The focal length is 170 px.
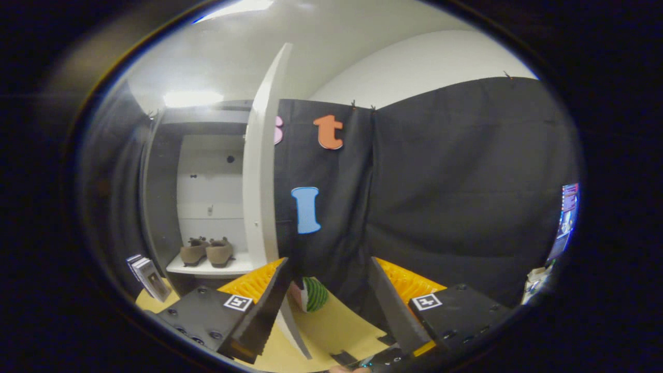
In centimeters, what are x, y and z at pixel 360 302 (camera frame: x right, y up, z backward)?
(20.1, -101.3, -109.0)

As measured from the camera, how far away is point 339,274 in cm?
101.6

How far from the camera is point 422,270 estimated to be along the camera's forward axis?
0.635 meters

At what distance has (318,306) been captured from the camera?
60.0cm

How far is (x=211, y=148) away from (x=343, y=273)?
1.156 metres

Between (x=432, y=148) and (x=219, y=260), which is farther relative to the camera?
(x=432, y=148)

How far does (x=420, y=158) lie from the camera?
0.709 metres

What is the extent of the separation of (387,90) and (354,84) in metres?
0.485

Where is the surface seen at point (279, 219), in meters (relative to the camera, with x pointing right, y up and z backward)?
(-0.317, -0.168, -0.907)

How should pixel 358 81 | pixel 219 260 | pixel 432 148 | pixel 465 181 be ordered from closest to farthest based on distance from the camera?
pixel 219 260
pixel 465 181
pixel 432 148
pixel 358 81

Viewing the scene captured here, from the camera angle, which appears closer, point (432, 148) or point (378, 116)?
point (432, 148)

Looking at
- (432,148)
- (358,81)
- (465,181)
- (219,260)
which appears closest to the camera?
(219,260)

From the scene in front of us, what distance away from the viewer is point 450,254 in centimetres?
54.7

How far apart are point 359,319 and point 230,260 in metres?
0.584

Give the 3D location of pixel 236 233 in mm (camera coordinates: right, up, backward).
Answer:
(-439, -205, -639)

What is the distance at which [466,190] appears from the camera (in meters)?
0.525

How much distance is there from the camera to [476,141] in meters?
0.482

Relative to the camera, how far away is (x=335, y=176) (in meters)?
0.993

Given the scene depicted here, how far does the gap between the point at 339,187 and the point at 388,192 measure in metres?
0.291

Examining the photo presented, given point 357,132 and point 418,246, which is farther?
point 357,132

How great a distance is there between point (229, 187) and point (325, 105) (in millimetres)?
804

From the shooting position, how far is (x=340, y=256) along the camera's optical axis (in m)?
1.001

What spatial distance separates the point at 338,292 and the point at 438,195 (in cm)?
101.3
